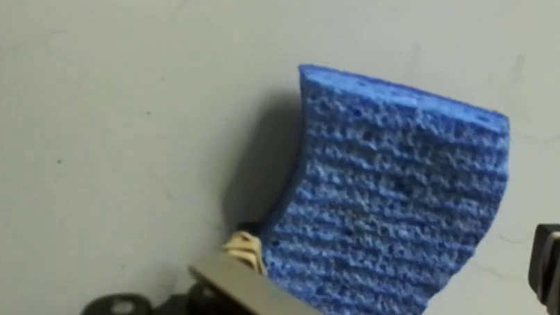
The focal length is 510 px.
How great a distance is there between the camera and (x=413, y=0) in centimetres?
15.8

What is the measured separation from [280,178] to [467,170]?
59 millimetres

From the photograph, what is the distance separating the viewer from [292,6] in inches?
6.00

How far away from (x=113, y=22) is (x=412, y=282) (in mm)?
120

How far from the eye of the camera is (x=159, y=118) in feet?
0.512

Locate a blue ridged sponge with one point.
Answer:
(396, 187)

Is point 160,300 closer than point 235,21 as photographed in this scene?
No

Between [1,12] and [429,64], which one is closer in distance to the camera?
[1,12]

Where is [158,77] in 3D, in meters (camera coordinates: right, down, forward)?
(-0.036, -0.024, 0.152)

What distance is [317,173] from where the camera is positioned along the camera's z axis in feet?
0.476

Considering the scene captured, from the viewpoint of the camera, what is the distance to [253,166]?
166 millimetres

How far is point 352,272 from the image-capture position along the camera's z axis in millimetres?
158

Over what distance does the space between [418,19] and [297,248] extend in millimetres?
81

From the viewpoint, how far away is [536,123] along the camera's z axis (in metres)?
0.180

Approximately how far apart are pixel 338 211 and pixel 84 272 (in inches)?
3.38

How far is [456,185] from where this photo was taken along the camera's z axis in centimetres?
15.0

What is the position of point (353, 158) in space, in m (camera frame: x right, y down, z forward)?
(0.021, 0.000, 0.144)
